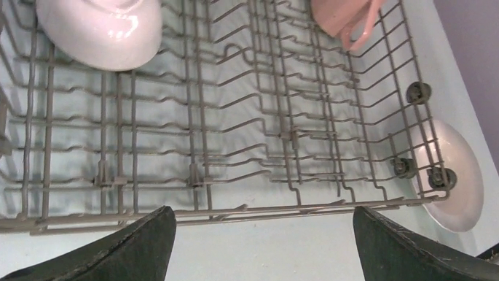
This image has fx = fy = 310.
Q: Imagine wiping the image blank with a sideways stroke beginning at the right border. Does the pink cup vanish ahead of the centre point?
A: Yes
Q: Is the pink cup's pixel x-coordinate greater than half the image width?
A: Yes
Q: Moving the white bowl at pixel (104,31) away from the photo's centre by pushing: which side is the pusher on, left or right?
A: Right
